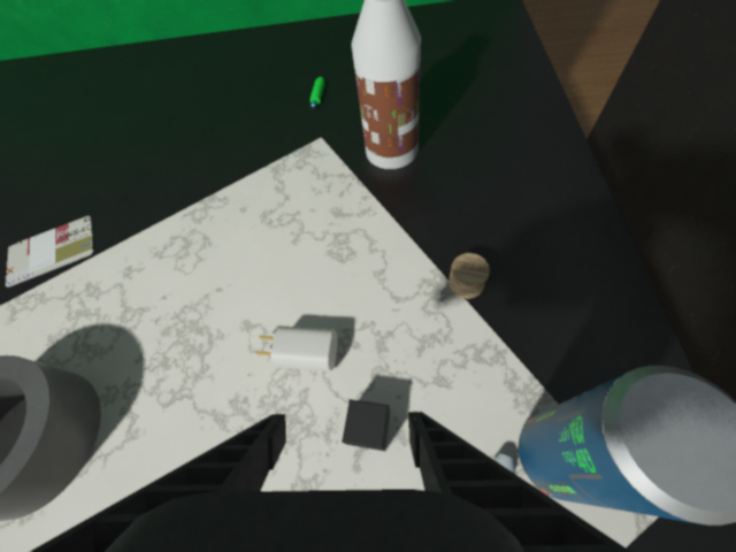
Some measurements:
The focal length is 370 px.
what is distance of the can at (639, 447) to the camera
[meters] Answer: Roughly 0.131m.
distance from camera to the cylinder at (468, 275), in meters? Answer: Estimated at 0.292m.
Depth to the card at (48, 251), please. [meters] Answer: 0.380m, roughly.
